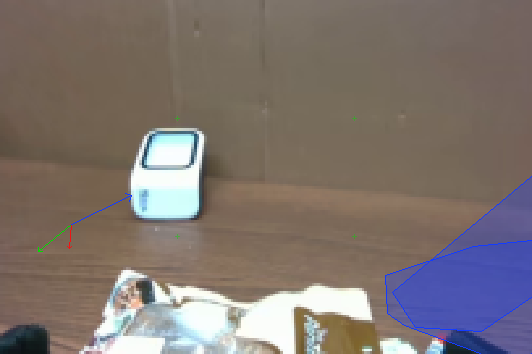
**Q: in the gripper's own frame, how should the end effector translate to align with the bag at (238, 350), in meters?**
Left by 0.006 m, then down by 0.160 m.

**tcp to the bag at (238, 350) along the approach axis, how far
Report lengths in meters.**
0.160 m.

